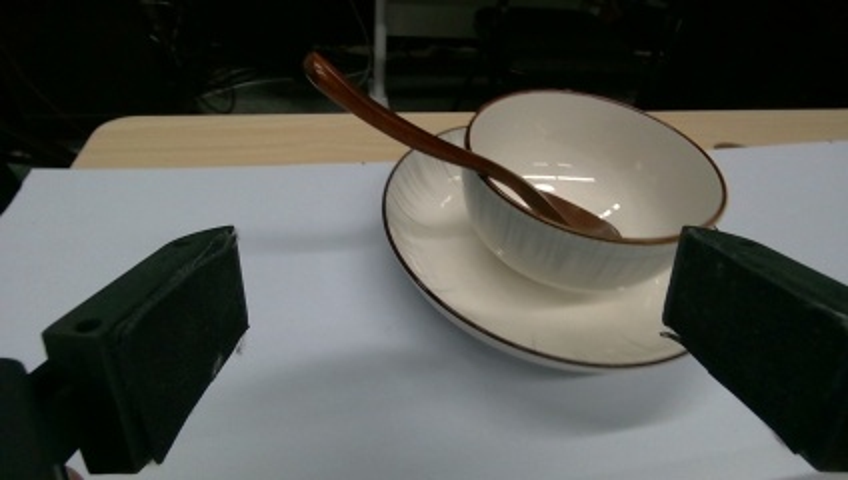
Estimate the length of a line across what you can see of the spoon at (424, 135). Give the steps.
True span ≈ 11.6 cm
Edge pixels: (304, 65), (599, 237)
Span in the image = sqrt((599 - 304)^2 + (237 - 65)^2) = 341 px
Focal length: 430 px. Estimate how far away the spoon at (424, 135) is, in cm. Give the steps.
Distance from the camera = focal length * true span / span in the image = 430 * 11.6 / 341 = 14.6 cm
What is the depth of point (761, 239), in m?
0.275
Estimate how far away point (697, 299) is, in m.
0.085
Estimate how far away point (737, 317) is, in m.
0.076
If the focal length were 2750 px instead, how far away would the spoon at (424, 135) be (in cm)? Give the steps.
Distance from the camera = focal length * true span / span in the image = 2750 * 11.6 / 341 = 93.5 cm
